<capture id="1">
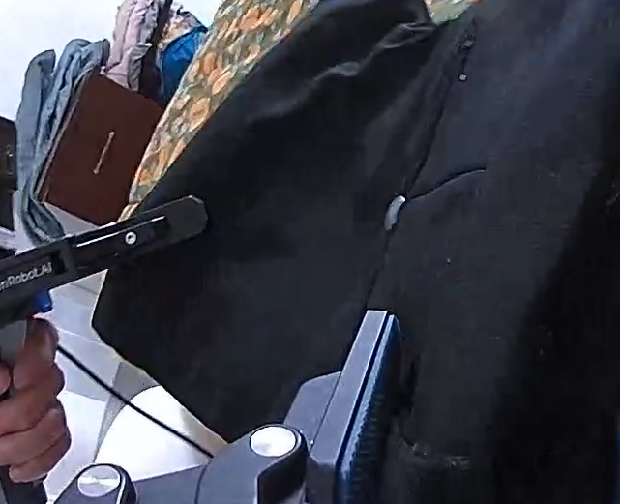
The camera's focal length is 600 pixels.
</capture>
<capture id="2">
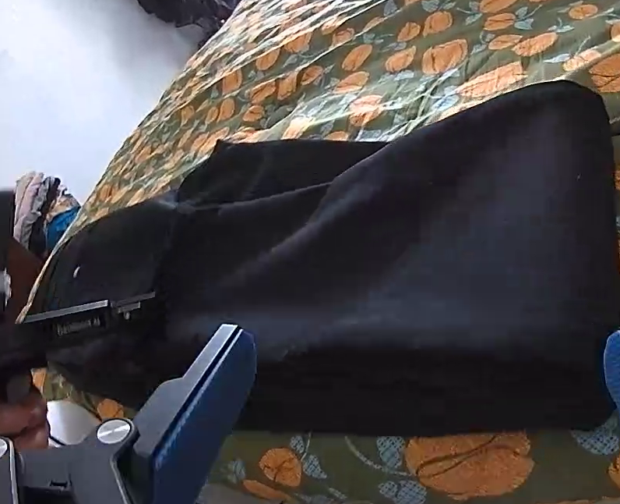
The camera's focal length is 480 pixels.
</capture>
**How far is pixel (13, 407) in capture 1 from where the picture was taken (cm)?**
27.4

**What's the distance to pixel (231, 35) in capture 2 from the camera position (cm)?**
100.1

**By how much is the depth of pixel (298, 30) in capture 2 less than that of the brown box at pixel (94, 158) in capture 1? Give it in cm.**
101.9

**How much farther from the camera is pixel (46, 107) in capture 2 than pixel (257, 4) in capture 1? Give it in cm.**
127.8

